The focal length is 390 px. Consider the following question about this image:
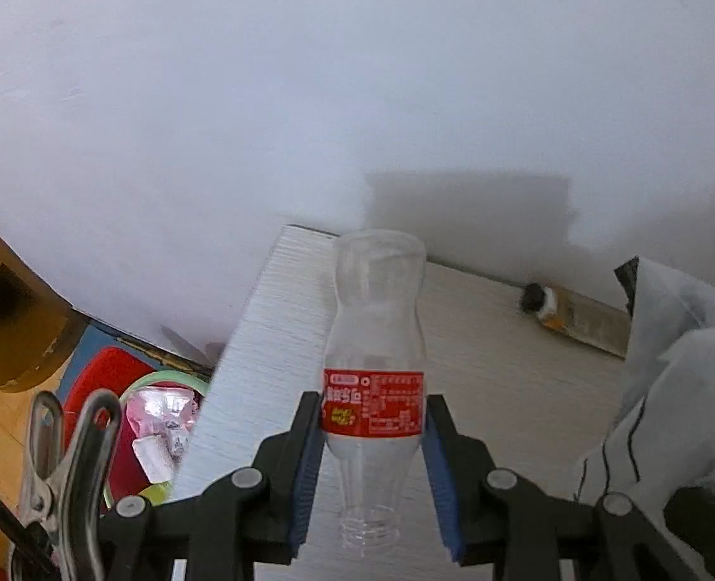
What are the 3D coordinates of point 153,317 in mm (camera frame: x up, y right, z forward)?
(-54, -439, 760)

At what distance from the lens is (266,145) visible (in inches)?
10.55

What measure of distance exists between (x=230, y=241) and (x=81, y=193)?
0.23m

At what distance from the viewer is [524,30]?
14.7 cm

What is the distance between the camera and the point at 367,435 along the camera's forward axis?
0.375ft

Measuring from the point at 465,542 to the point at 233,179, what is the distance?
0.31m

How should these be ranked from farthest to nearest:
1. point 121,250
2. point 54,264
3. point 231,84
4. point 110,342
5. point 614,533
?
1. point 110,342
2. point 54,264
3. point 121,250
4. point 231,84
5. point 614,533

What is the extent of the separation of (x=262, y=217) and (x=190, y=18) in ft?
0.64

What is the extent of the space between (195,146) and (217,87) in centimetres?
7.0

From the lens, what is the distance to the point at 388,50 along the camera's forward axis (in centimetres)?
18.1

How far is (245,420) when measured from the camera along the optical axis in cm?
20.3

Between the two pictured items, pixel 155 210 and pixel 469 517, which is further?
pixel 155 210

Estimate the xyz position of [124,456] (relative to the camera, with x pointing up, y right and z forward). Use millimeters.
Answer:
(-271, -393, 523)

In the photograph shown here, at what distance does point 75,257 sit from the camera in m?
0.61

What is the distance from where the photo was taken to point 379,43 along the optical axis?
7.03 inches

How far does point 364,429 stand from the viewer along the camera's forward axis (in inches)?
4.51

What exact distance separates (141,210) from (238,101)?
231mm

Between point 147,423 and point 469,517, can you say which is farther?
point 147,423

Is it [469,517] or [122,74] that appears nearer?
[469,517]

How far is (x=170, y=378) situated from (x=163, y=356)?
601 millimetres

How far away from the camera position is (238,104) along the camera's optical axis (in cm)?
23.8

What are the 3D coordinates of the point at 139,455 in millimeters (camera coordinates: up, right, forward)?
(-256, -348, 509)

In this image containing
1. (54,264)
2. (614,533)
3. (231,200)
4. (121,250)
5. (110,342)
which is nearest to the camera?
(614,533)
